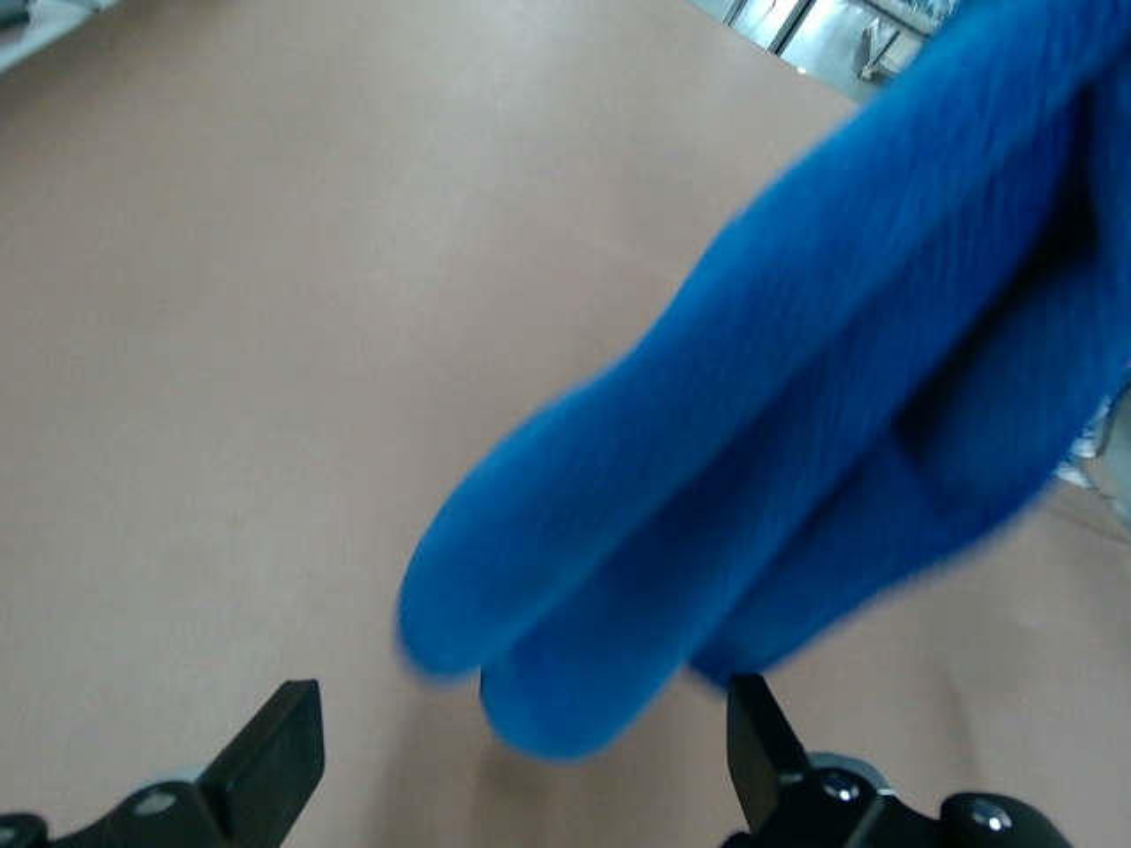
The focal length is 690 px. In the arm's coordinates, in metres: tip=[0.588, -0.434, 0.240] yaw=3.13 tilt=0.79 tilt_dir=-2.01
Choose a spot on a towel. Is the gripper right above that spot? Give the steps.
Towel: pixel (873, 370)
Spot straight below the gripper: (371, 811)
Gap right in the picture ≈ 0.049 m
Gap up in the picture ≈ 0.051 m
Picture right, in the arm's axes = (cos(yaw), sin(yaw)) = (cos(3.13), sin(3.13)) = (-1.000, 0.012)
Picture up, in the arm's axes = (-sin(yaw), cos(yaw)) = (-0.012, -1.000)
Move = gap right × picture right + gap up × picture up = 0.049 × (-1.000, 0.012) + 0.051 × (-0.012, -1.000) = (-0.050, -0.050) m
New position = tip + move = (0.588, -0.434) + (-0.050, -0.050) = (0.538, -0.484) m
Length of the move = √((-0.050)² + (-0.050)²) = 0.071 m
Lined up (within 0.02 m)? 0.071 ≥ 0.02, so no
